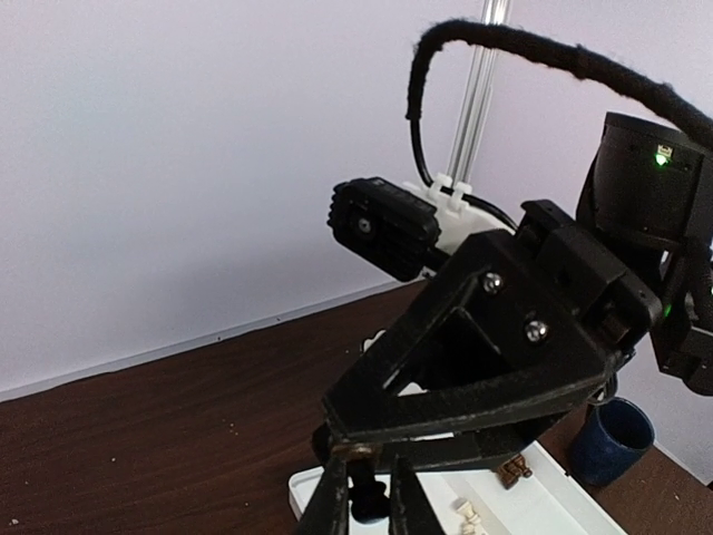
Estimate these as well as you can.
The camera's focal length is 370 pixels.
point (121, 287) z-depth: 39.8 cm
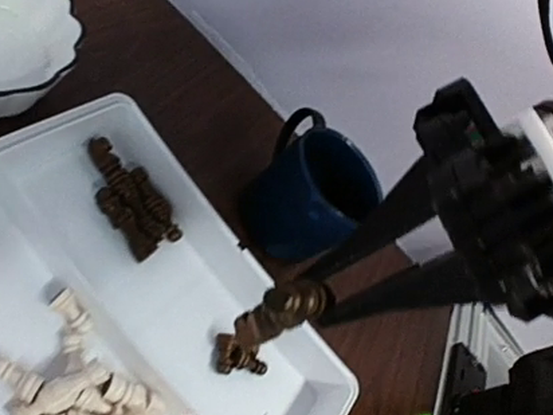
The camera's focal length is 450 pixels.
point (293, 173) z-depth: 32.6 cm
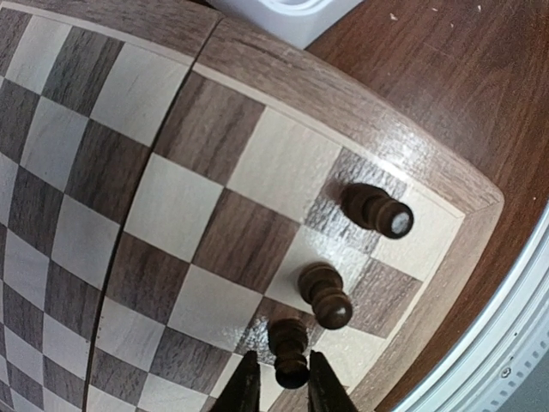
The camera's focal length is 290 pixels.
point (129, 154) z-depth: 9.0 cm
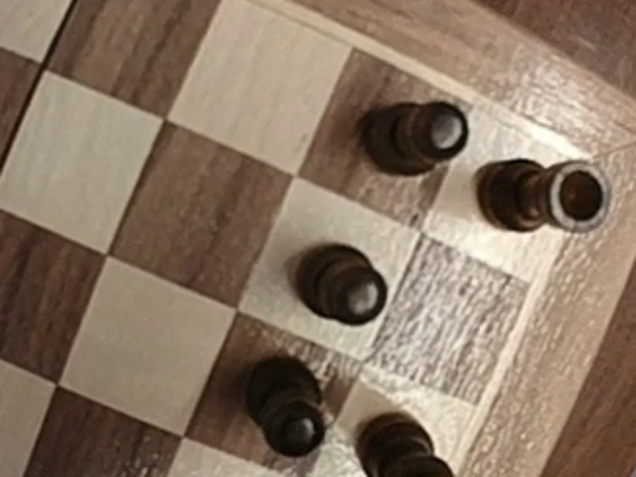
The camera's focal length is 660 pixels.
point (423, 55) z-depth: 13.9 cm
